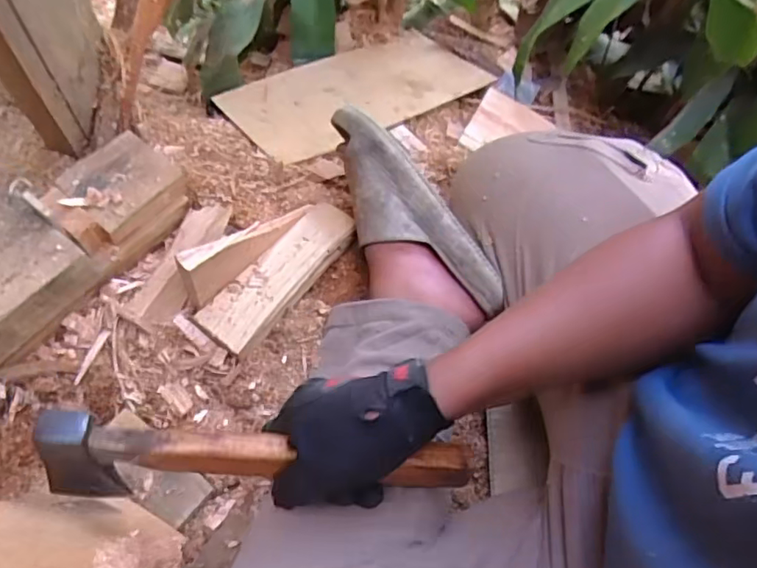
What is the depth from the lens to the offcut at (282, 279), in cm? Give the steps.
Opposite edges: (341, 210), (214, 342)
Actual size across the view: about 20.9 cm
Size in pixels = sqrt((341 - 214)^2 + (342 - 210)^2) = 183 px
Focal length: about 560 px
Distance from the camera = focal length * actual size / size in pixels = 560 * 20.9 / 183 = 64.0 cm
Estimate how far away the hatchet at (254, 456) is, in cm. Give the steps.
Opposite edges: (35, 450), (463, 486)
Actual size across the view: about 32.2 cm
Size in pixels = sqrt((463 - 35)^2 + (486 - 450)^2) = 430 px
Distance from the camera = focal length * actual size / size in pixels = 560 * 32.2 / 430 = 41.9 cm
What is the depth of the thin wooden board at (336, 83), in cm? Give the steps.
Opposite edges: (244, 135), (468, 61)
Actual size across the view: about 37.5 cm
Size in pixels = sqrt((468 - 244)^2 + (135 - 61)^2) = 236 px
Distance from the camera = focal length * actual size / size in pixels = 560 * 37.5 / 236 = 89.0 cm
